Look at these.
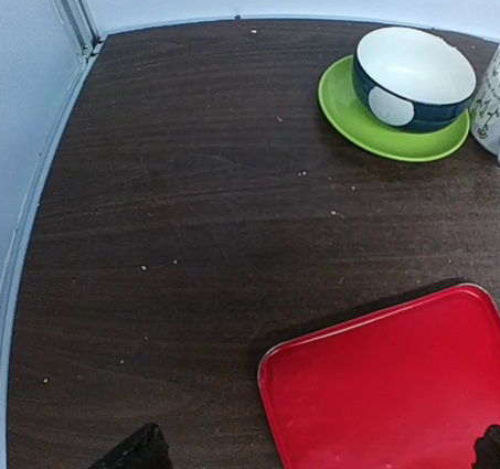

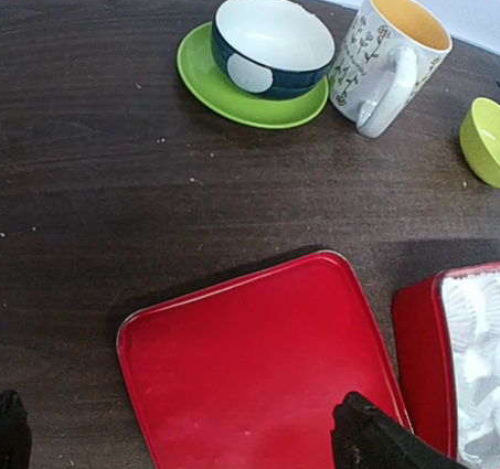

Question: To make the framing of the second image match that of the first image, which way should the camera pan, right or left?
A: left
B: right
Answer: A

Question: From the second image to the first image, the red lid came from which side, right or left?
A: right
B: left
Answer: B

